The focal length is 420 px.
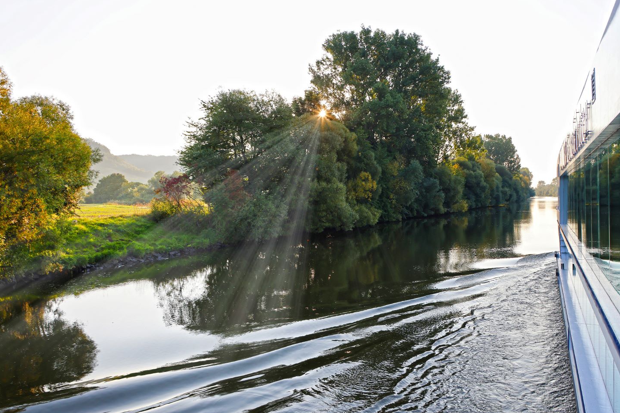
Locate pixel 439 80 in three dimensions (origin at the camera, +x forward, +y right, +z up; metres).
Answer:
(39.15, 12.29, 12.05)

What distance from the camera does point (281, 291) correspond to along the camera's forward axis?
518 inches

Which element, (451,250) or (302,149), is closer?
(451,250)

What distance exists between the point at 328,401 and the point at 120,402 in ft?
9.95

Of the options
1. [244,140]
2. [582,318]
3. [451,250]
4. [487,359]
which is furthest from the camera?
[244,140]

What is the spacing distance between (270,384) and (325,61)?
1501 inches

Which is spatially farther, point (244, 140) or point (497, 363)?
point (244, 140)

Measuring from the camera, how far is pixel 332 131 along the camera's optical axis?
29.9 meters

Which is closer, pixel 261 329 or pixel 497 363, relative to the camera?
pixel 497 363

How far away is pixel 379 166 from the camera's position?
115ft

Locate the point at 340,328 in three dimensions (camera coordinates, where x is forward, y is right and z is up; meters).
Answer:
(9.14, 0.68, -2.66)

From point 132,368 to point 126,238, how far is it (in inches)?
574

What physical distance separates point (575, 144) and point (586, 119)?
207 centimetres

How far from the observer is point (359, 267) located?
1686 cm

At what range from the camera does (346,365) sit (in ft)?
23.6

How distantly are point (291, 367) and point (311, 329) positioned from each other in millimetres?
2010

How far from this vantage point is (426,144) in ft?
131

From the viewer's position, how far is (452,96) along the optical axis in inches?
1720

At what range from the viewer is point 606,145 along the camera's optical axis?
4.96 metres

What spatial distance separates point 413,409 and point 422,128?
35297mm

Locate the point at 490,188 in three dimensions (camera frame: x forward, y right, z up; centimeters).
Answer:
(6108, 2670, 274)

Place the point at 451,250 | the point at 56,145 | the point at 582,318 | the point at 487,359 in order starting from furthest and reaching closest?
the point at 451,250 → the point at 56,145 → the point at 487,359 → the point at 582,318

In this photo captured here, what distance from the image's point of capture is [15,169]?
1293 centimetres
